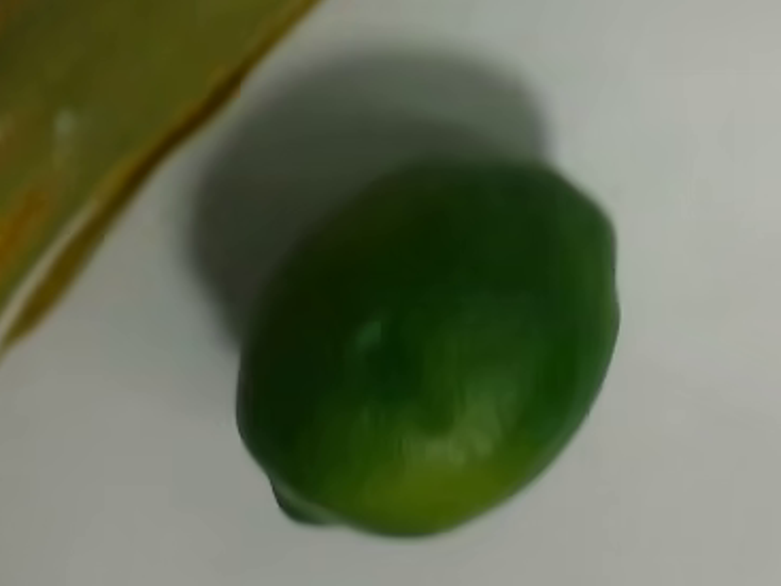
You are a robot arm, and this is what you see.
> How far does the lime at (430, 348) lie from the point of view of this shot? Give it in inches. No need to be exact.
I'd estimate 9 in.
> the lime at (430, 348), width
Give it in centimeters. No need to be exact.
My estimate is 7 cm.
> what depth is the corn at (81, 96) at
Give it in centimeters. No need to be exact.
Close to 22 cm.
